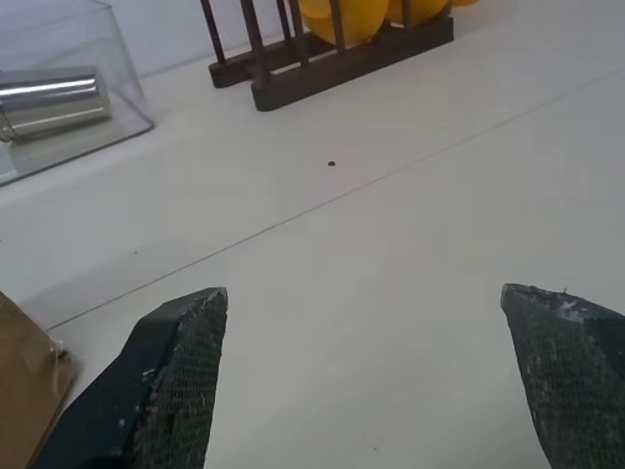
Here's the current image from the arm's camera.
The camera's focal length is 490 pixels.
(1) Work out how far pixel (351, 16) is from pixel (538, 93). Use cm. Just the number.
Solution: 16.8
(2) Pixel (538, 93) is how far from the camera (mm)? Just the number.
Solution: 332
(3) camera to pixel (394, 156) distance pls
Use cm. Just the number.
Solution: 29.7
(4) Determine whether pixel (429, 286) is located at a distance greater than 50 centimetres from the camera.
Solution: Nope
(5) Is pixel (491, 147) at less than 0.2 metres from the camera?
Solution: Nope
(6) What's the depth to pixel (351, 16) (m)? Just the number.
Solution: 0.413
